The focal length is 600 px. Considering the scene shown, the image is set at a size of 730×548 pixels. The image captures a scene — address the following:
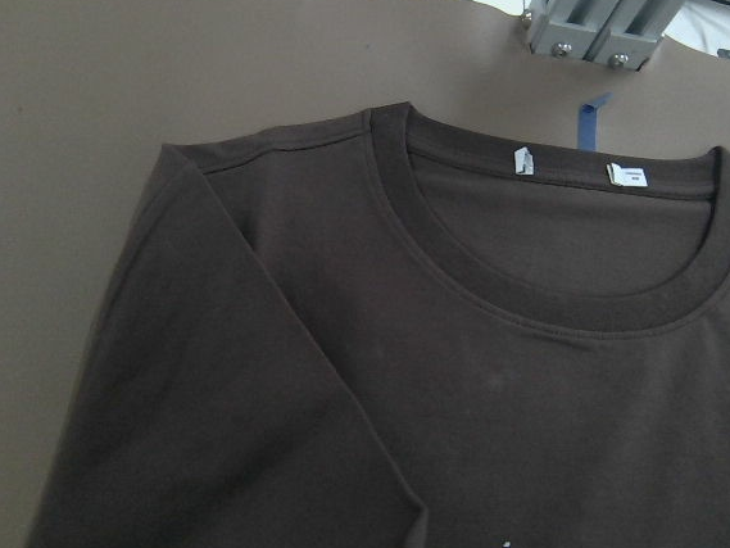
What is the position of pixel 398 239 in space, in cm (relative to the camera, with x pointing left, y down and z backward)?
(-1.6, -1.6, -27.8)

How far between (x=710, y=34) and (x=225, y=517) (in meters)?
0.527

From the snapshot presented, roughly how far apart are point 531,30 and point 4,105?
0.271 m

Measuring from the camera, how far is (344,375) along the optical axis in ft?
0.815

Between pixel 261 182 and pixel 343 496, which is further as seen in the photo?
pixel 261 182

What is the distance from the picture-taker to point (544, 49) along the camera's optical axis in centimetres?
32.6

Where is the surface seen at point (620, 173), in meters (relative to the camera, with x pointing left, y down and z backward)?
(-0.131, -0.051, -0.306)

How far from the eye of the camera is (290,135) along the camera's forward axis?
29.4cm

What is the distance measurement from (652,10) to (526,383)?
7.86 inches

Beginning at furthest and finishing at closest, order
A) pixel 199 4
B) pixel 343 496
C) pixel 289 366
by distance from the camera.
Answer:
pixel 199 4, pixel 289 366, pixel 343 496

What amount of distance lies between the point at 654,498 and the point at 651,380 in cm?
5.0

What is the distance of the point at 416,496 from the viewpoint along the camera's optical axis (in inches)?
9.11

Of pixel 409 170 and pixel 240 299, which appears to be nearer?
pixel 240 299

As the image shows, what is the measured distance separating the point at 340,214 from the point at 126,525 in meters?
0.154

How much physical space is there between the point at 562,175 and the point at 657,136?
0.065 metres

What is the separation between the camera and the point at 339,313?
260 mm

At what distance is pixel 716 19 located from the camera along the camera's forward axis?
505 mm

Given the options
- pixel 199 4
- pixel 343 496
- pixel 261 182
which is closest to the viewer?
pixel 343 496

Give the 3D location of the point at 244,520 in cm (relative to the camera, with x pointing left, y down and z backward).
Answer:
(4.4, 9.1, -22.1)

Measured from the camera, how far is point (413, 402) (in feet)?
0.812

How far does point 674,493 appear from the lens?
24.4 cm

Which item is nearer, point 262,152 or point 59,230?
point 59,230

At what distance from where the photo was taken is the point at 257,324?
25.3 cm
